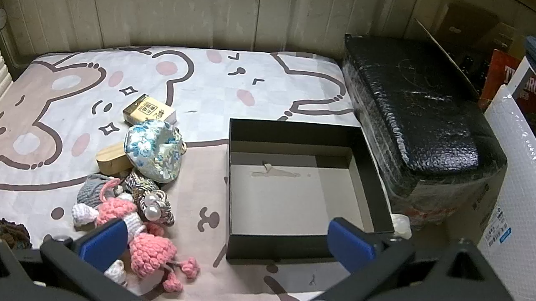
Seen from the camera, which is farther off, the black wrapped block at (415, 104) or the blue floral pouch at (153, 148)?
The black wrapped block is further.
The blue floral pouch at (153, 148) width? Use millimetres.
90 millimetres or so.
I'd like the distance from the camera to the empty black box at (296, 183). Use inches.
It's 17.6 inches away.
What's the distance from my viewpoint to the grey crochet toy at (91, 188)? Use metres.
It's about 0.365 metres away.
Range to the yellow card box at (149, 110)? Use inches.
Around 19.5 inches.
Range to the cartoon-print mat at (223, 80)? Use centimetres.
59.8 centimetres from the camera.
